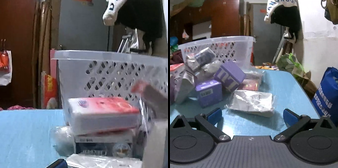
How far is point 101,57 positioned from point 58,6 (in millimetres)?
2671

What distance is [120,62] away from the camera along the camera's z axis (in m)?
0.286

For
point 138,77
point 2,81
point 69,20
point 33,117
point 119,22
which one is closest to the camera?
point 138,77

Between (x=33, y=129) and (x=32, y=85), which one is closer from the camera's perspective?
(x=33, y=129)

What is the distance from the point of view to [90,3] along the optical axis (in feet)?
8.792

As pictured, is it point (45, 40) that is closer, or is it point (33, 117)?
point (33, 117)

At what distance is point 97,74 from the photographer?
0.950 ft

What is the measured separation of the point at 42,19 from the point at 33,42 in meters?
0.504

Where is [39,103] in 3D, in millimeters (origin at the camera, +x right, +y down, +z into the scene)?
(-625, 258, 2567)

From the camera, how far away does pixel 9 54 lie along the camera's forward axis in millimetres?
2230

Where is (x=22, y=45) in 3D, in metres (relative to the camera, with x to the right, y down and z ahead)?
(-0.788, -0.509, 2.288)

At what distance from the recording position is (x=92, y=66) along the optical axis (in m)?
0.284

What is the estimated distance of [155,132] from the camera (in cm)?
15.2

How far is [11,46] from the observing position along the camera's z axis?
2260mm

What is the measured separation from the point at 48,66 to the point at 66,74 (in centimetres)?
248.8

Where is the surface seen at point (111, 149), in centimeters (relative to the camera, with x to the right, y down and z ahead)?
(3.0, 7.2, 19.6)

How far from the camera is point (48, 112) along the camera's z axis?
0.409 meters

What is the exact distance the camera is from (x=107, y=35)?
282.2 cm

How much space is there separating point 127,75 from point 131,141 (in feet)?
0.422

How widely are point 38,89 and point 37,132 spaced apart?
7.674 ft

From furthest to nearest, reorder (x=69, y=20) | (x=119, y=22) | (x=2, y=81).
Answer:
(x=69, y=20), (x=2, y=81), (x=119, y=22)

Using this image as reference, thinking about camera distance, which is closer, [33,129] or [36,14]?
[33,129]

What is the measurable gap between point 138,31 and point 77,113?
54.32 inches
